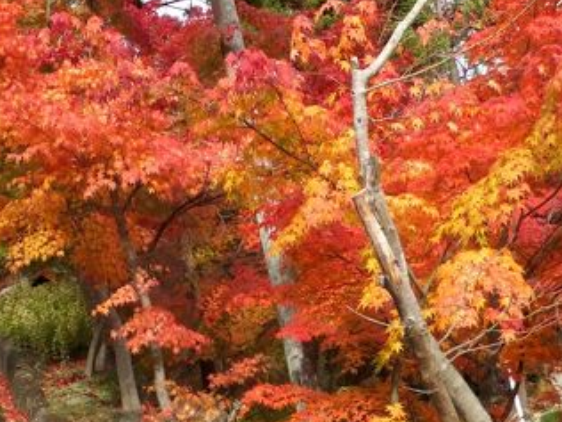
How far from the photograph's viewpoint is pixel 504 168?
5015mm

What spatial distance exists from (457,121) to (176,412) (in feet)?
11.9

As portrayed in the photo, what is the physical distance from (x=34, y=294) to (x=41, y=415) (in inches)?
149

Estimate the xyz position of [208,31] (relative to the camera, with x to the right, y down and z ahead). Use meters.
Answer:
(-1.05, -2.62, 11.02)

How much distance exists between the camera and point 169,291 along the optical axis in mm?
10065

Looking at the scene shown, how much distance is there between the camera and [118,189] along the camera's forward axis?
7575 millimetres

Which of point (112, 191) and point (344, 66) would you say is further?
point (112, 191)

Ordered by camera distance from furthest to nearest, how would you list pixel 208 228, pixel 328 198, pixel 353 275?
pixel 208 228 > pixel 353 275 > pixel 328 198

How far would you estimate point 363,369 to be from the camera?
10.2 metres

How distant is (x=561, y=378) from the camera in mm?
16071

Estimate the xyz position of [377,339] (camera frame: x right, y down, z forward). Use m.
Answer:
(0.92, 1.22, 7.58)

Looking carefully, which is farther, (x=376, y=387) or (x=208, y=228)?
(x=208, y=228)

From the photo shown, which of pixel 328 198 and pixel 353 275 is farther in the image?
pixel 353 275

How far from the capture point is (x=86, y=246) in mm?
8262

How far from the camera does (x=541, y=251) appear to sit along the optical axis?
590cm

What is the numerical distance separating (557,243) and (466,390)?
2.14m

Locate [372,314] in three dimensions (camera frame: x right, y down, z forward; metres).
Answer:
(0.77, 0.86, 6.68)

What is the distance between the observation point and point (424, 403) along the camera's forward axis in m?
7.44

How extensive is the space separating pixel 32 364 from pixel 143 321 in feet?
16.5

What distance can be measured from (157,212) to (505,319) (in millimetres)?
5286

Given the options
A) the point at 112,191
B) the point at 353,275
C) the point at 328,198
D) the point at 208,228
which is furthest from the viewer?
the point at 208,228

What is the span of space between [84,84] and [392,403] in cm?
370

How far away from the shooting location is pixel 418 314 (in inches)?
162
